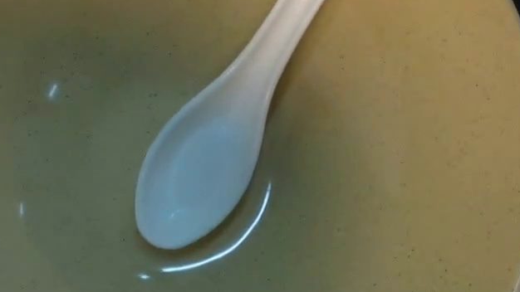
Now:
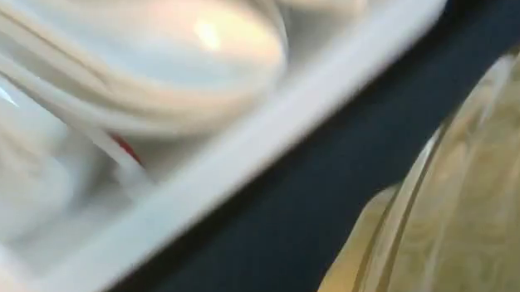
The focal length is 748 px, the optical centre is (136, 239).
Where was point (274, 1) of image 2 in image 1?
out of view
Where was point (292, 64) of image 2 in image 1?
out of view
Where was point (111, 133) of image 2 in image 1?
out of view
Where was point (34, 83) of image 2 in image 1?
out of view
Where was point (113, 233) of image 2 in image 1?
out of view
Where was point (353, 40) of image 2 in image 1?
out of view
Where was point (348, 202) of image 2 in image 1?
out of view
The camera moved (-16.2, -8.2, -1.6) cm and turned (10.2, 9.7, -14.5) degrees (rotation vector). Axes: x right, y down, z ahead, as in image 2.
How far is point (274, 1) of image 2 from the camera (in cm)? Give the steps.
Match in image 1: out of view, so can't triangulate
Depth ≈ 25.2 cm
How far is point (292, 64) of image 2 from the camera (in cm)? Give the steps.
Match in image 1: out of view, so can't triangulate
Depth ≈ 24.5 cm
